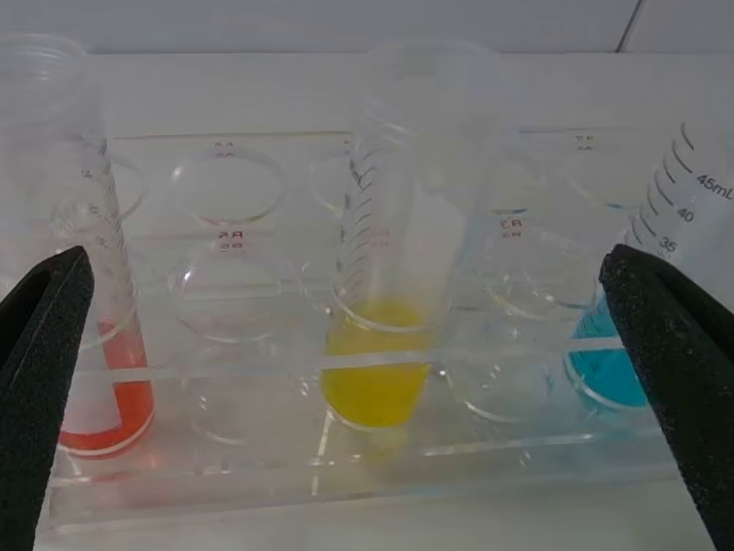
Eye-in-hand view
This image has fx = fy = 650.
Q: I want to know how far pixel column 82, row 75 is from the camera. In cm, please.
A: 32.1cm
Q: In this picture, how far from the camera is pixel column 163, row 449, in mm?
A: 190mm
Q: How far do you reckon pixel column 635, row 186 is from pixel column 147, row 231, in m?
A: 0.226m
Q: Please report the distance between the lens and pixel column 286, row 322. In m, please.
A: 0.233m
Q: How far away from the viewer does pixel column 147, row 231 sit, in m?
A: 0.257m
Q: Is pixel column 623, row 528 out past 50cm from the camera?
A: no
